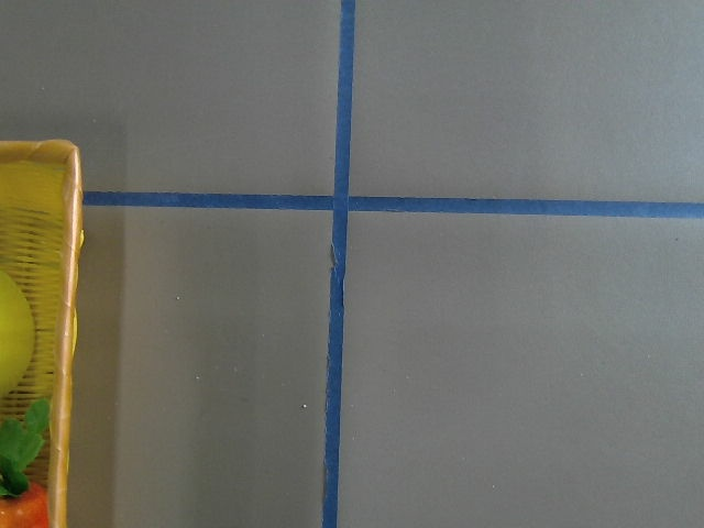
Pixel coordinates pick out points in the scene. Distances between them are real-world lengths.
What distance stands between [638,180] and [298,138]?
0.765 ft

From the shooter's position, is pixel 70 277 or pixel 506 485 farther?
pixel 506 485

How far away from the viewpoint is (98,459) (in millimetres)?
357

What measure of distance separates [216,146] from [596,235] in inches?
10.62

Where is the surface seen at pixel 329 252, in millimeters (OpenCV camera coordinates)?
(-17, -7, 354)

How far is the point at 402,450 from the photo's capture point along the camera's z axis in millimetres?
347

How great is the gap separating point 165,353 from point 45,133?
0.599 feet

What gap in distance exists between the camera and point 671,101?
0.342 metres

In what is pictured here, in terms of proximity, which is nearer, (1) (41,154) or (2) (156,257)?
(1) (41,154)

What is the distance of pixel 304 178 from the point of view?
1.169 ft

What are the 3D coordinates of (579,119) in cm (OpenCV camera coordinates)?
(15.3, -9.7, 34.5)

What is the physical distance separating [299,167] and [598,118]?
0.678 ft

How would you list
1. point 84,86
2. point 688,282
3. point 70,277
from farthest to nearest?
point 84,86 > point 688,282 > point 70,277

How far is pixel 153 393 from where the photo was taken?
0.357 metres

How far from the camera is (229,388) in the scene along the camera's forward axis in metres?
0.355

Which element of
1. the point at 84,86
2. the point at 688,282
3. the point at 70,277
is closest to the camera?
the point at 70,277

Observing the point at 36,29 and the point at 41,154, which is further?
the point at 36,29

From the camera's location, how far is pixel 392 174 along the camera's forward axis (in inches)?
13.89

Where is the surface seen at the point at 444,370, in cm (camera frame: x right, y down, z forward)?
(6.2, 7.4, 34.7)

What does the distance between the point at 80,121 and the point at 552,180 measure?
13.24 inches

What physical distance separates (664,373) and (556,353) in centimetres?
7.2

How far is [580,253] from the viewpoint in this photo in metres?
0.343

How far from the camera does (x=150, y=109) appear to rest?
364 mm
